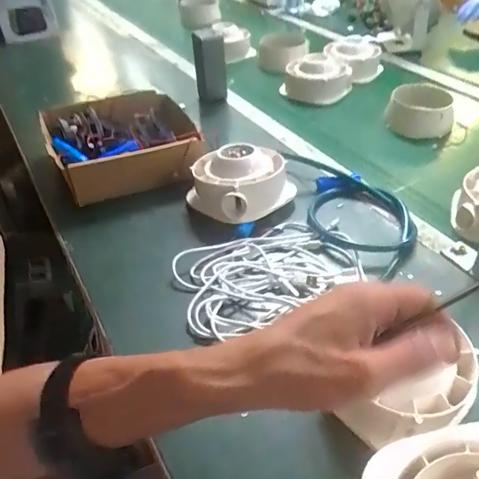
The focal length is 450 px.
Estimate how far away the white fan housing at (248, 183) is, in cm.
65.4
